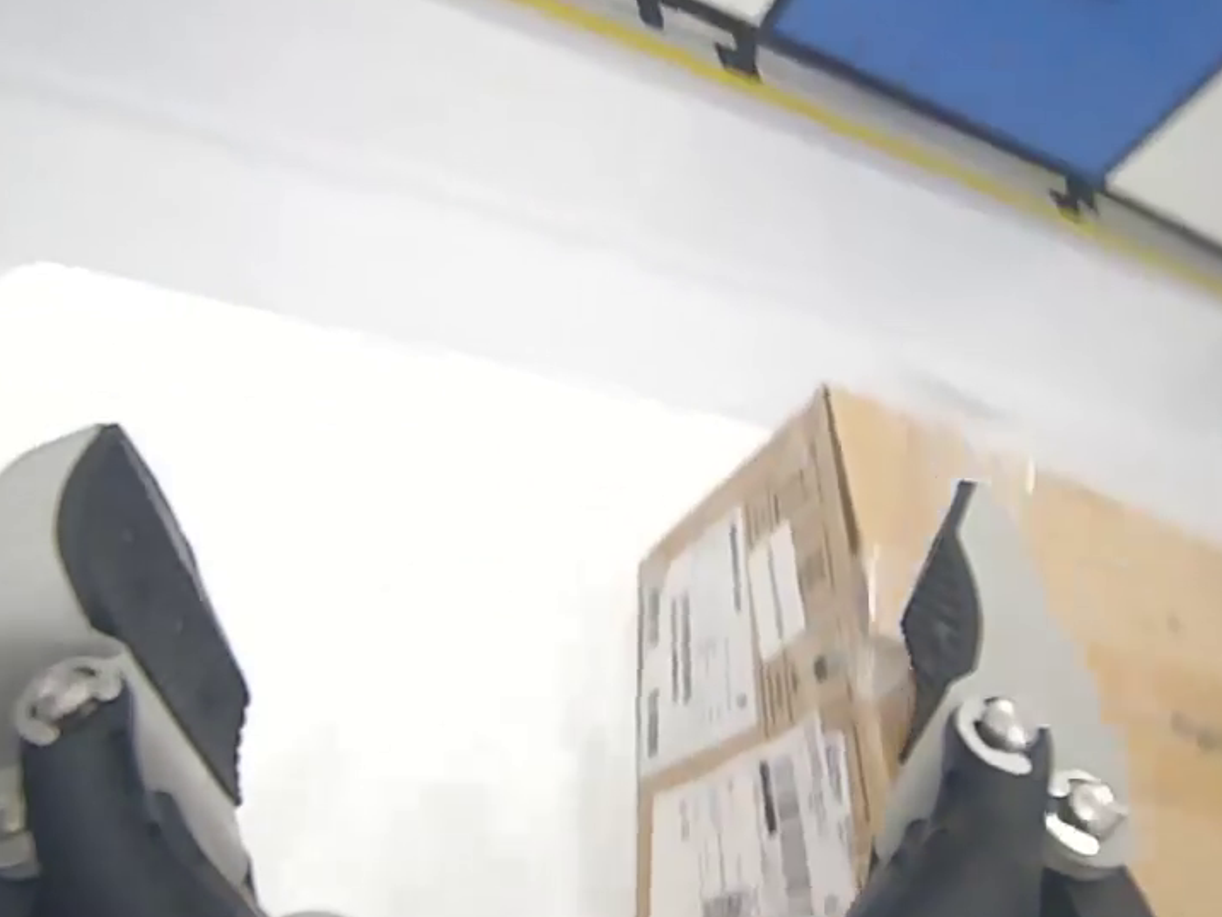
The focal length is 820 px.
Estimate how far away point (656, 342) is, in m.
1.627
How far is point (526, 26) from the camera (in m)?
2.067
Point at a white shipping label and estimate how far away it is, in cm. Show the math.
Pixel: (698, 641)
Opposite edges: (689, 547), (698, 750)
Apparent size = sqrt((698 - 689)^2 + (750 - 547)^2) = 203 px
Physical size ≈ 9.8 cm
Depth = focal length * physical size / apparent size = 820 * 9.8 / 203 = 39.6 cm
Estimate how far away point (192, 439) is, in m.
0.389
